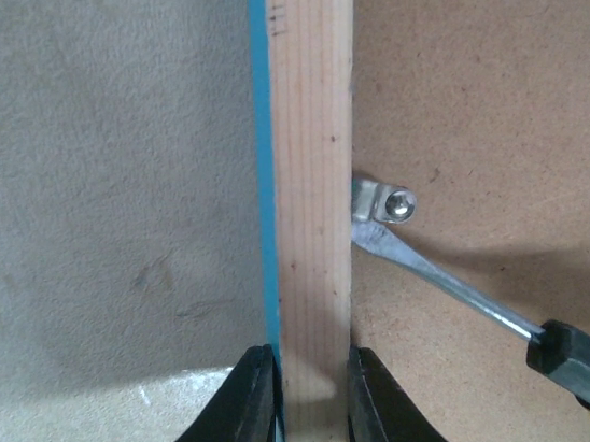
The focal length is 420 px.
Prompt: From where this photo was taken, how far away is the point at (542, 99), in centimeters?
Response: 9.0 cm

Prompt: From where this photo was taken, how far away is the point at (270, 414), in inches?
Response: 2.5 in

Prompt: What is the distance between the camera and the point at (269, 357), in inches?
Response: 3.1 in

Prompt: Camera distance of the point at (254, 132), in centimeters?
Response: 8.7 cm

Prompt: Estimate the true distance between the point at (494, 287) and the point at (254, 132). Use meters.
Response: 0.068 m

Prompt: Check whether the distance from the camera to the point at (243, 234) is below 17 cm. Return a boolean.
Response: True

